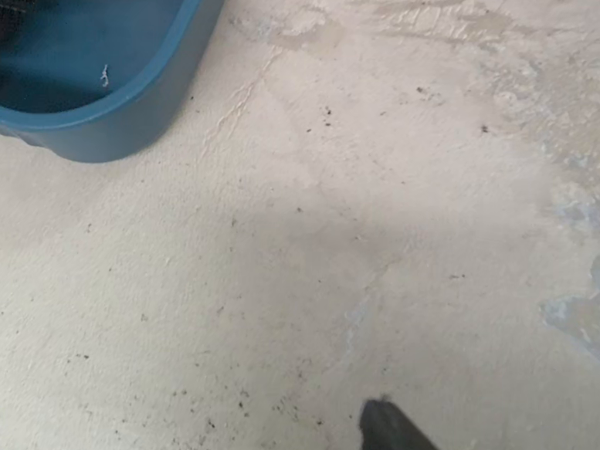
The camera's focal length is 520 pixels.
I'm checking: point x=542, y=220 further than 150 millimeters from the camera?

yes

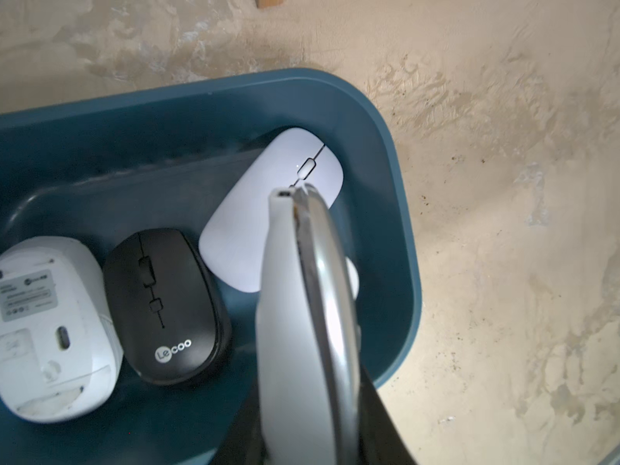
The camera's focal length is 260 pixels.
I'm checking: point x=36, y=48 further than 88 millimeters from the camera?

yes

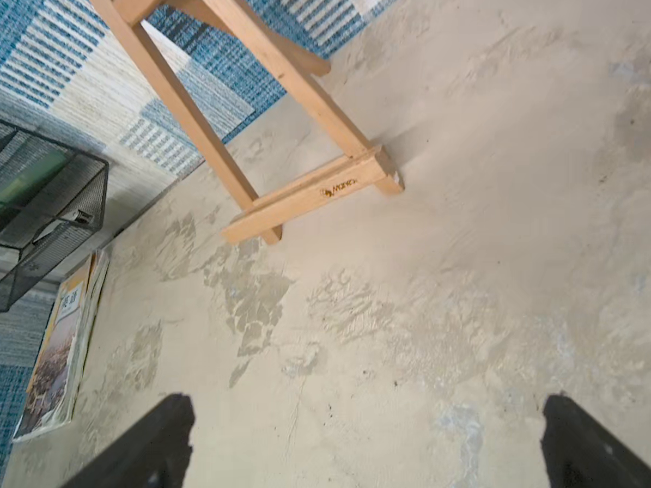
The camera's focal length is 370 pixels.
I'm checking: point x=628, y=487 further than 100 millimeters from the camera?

no

